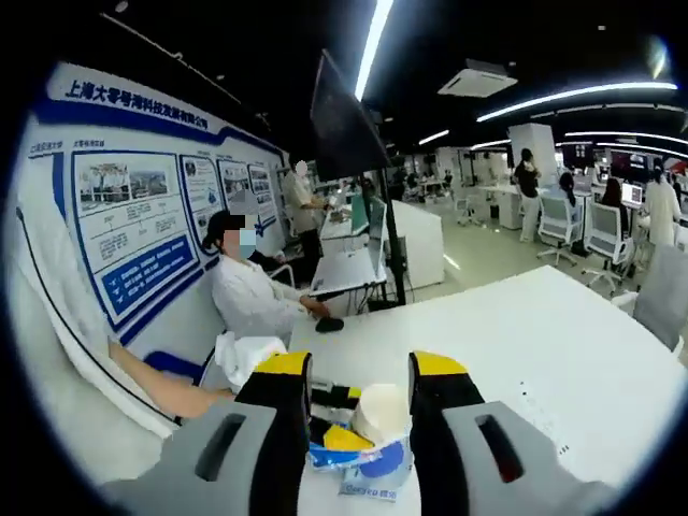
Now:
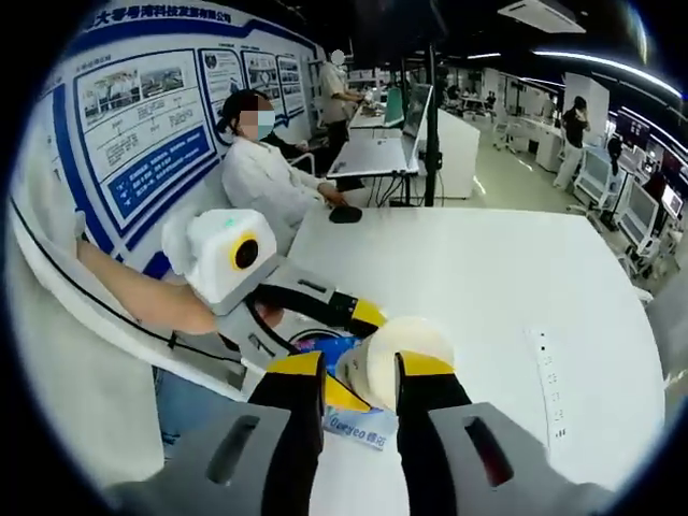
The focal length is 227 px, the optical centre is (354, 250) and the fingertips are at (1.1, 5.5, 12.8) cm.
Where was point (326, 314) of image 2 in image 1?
[328, 401]
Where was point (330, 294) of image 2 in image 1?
[330, 386]
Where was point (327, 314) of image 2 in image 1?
[329, 400]
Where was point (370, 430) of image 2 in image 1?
[382, 488]
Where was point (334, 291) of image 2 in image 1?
[333, 385]
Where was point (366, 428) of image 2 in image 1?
[378, 487]
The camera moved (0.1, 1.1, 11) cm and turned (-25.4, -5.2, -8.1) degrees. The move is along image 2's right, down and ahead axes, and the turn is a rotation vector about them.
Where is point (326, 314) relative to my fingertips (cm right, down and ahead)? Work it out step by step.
Same point in image 1: (328, 401)
Lens distortion: too large to triangulate
Depth ≈ 18.5 cm
Right of the camera ≈ -2.4 cm
Down from the camera ≈ 5.4 cm
From the fingertips = (right, down, depth) − fingertips = (-2.4, 5.4, 18.5) − (1.1, 5.5, 12.8) = (-3.5, -0.1, 5.7) cm
Between the fingers? no
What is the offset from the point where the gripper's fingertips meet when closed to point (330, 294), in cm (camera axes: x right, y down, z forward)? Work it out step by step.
Same point in image 1: (330, 386)
Lens distortion: too large to triangulate
Depth ≈ 18.9 cm
Right of the camera = (x − centre x) × depth / focal length = (330 − 354) × 18.9 / 227 = -2.0 cm
Down from the camera = (y − centre y) × depth / focal length = (294 − 250) × 18.9 / 227 = 3.7 cm
From the fingertips = (right, down, depth) − fingertips = (-2.0, 3.7, 18.9) − (1.1, 5.5, 12.8) = (-3.1, -1.8, 6.1) cm
Between the fingers? no
